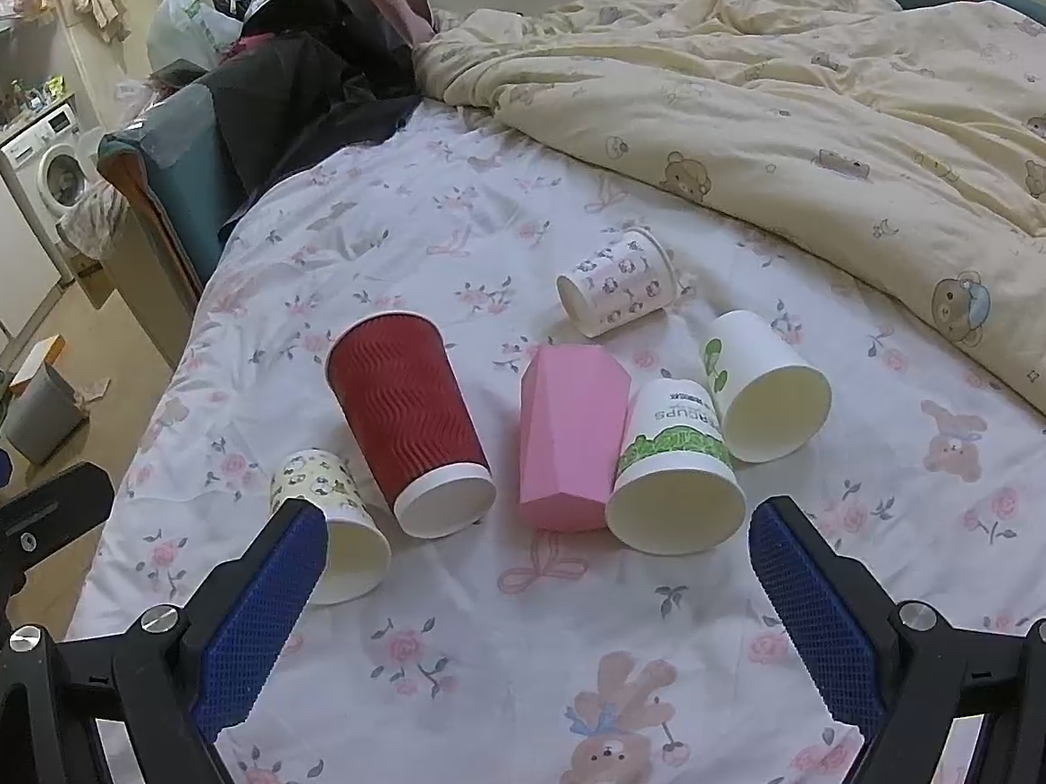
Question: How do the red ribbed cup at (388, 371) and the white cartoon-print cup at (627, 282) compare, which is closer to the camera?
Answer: red ribbed cup

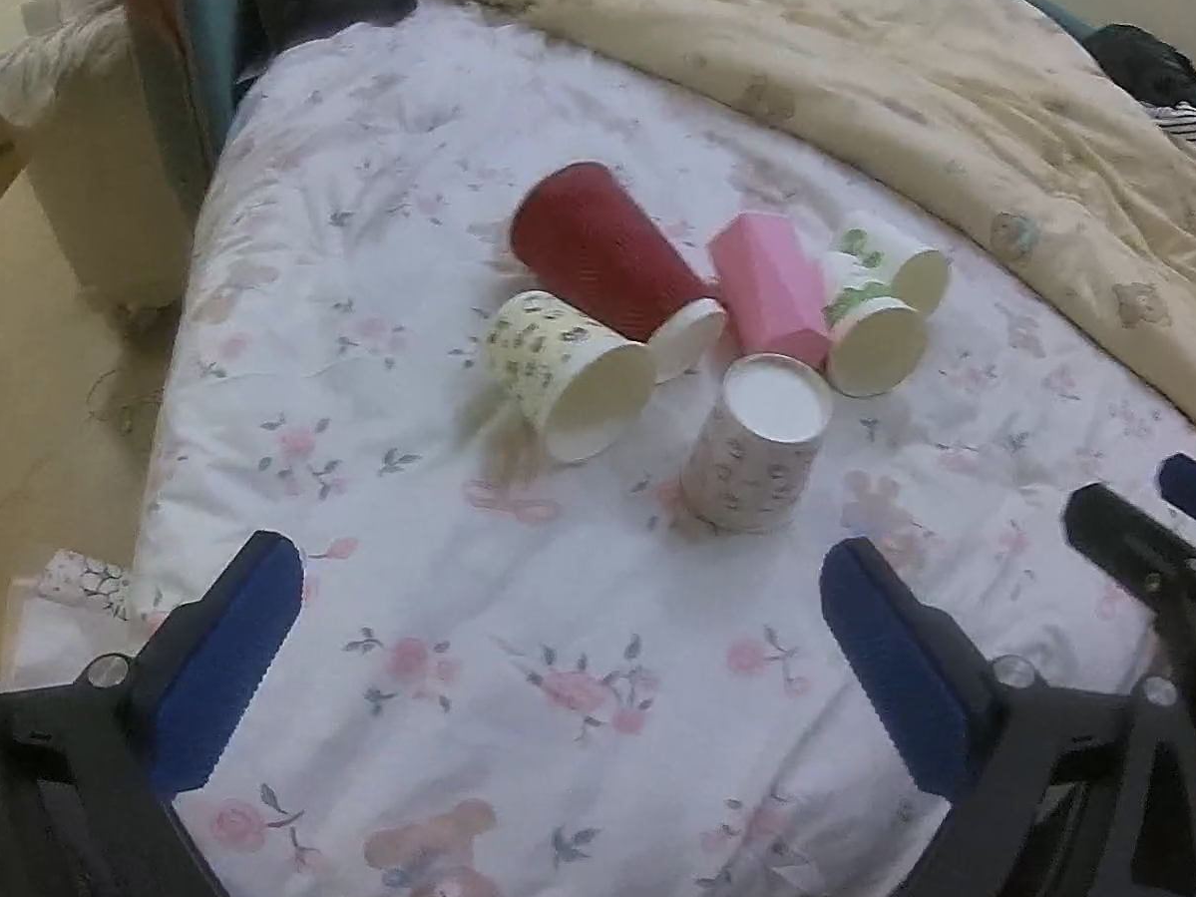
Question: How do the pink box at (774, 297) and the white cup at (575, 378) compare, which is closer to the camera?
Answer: white cup

